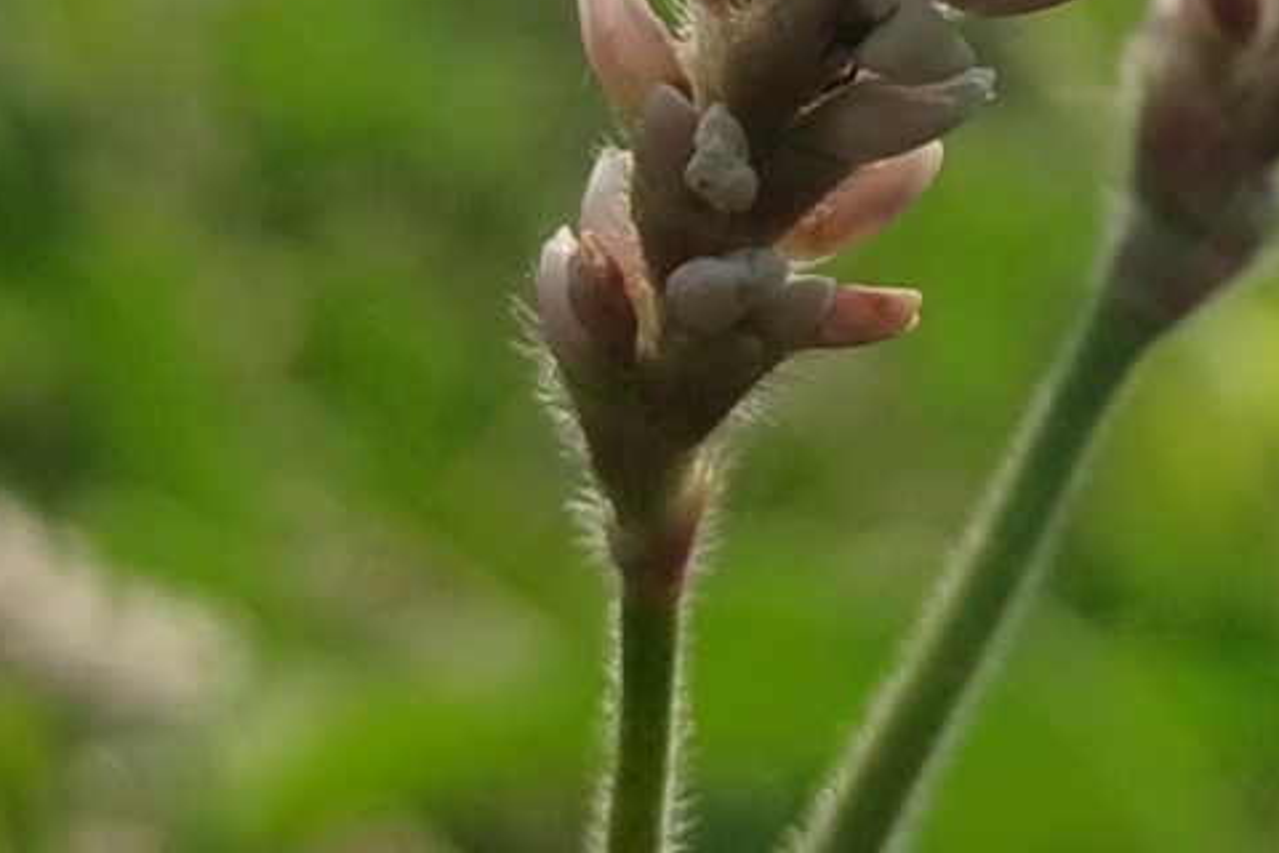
<question>Along the viewing direction, how far away is the pink flower bud at (891,115)? (in m) Leave out the unit.</question>
<answer>0.106</answer>
<question>How broad is the green stem at (984,590)? (in m) Leave out the unit.</question>
<answer>0.002</answer>
<question>What's the distance between the pink flower bud at (891,115) and the green stem at (984,590)? (in m) Leave out the unit.</question>
<answer>0.020</answer>
